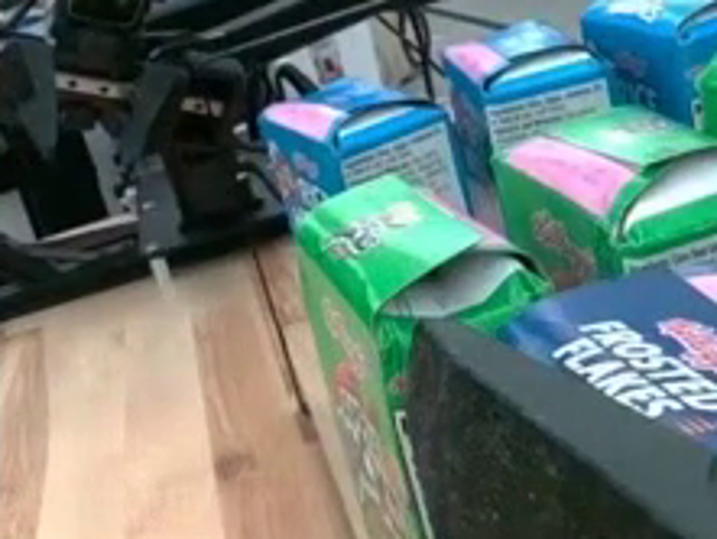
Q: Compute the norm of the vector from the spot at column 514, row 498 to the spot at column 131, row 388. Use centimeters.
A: 41.9 cm.
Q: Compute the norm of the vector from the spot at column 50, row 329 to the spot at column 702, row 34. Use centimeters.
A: 36.7 cm.
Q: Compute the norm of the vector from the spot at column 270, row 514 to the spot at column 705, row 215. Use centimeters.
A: 20.5 cm.
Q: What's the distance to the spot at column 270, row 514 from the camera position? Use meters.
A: 0.390 m.
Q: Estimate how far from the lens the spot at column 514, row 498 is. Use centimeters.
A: 9.1 cm.
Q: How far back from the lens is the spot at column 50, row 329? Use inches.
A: 22.3 in.
